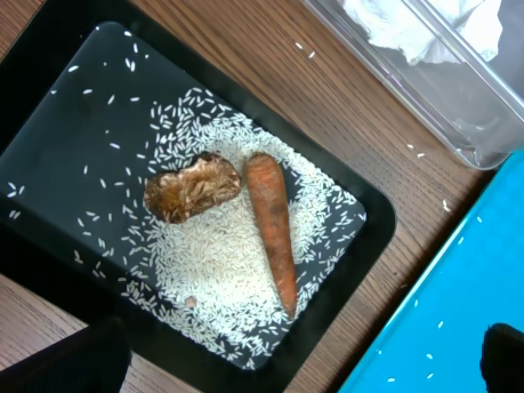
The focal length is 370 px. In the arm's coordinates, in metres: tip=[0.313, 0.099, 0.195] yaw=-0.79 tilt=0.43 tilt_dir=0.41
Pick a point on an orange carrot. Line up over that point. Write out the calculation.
Orange carrot: at (273, 233)
Where the gripper would land: (266, 239)
Error right in the picture: about 0.005 m
Error up in the picture: about 0.005 m
Picture right, in the arm's axes = (cos(yaw), sin(yaw)) = (cos(-0.79), sin(-0.79)) = (0.704, -0.710)
Picture up, in the arm's axes = (-sin(yaw), cos(yaw)) = (0.710, 0.704)
Move = error right * picture right + error up * picture up = 0.005 * (0.704, -0.710) + 0.005 * (0.710, 0.704) = (0.007, 0.000) m
New position = tip + move = (0.313, 0.099) + (0.007, 0.000) = (0.320, 0.099) m
Distance to move = sqrt(0.007^2 + 0.000^2) = 0.007 m
Lined up before moving (within 0.02 m)? 0.007 < 0.02, so yes
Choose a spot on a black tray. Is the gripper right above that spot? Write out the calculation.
Black tray: at (45, 127)
Where the gripper would land: (266, 239)
Error right in the picture: about -0.156 m
Error up in the picture: about 0.078 m
Picture right, in the arm's axes = (cos(yaw), sin(yaw)) = (cos(-0.79), sin(-0.79)) = (0.704, -0.710)
Picture up, in the arm's axes = (-sin(yaw), cos(yaw)) = (0.710, 0.704)
Move = error right * picture right + error up * picture up = -0.156 * (0.704, -0.710) + 0.078 * (0.710, 0.704) = (-0.054, 0.166) m
New position = tip + move = (0.313, 0.099) + (-0.054, 0.166) = (0.259, 0.265) m
Distance to move = sqrt((-0.054)^2 + 0.166^2) = 0.175 m
Lined up (within 0.02 m)? 0.175 >= 0.02, so no
